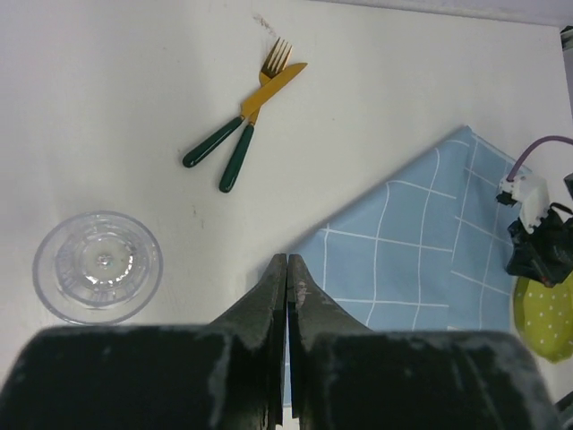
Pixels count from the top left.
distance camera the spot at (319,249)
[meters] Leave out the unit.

0.423

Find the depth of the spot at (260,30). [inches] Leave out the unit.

15.9

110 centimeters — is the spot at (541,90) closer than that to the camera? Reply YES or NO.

YES

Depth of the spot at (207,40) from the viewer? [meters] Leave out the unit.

0.375

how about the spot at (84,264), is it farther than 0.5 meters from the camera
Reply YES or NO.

NO

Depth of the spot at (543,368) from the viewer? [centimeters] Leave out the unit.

62.1

